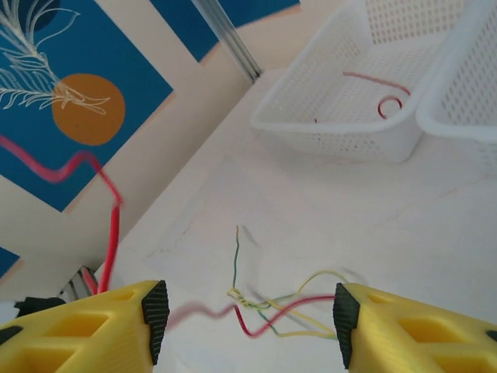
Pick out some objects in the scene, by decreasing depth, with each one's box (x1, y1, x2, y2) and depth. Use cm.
- blue wall picture: [0, 0, 172, 211]; 66.8 cm
- white plastic basket: [252, 0, 469, 162]; 55.1 cm
- white plastic basket: [416, 0, 497, 174]; 32.0 cm

